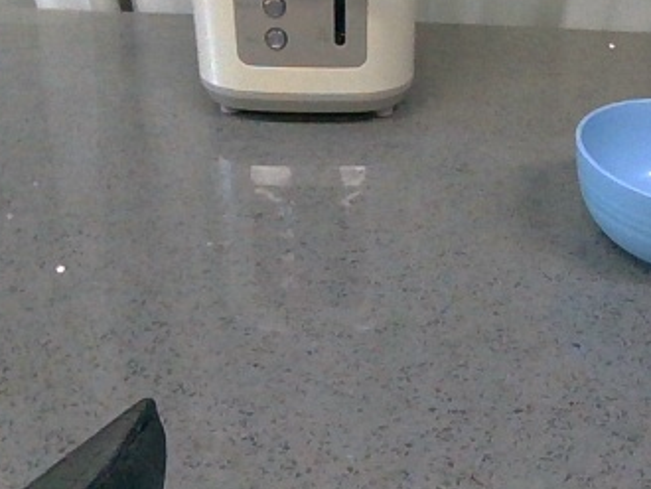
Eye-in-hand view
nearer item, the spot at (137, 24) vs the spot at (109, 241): The spot at (109, 241)
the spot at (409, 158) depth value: 20.0 inches
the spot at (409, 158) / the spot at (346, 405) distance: 9.2 inches
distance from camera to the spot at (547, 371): 12.8 inches
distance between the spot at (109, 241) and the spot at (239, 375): 5.3 inches
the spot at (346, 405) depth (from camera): 12.3 inches
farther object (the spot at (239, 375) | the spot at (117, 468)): The spot at (239, 375)
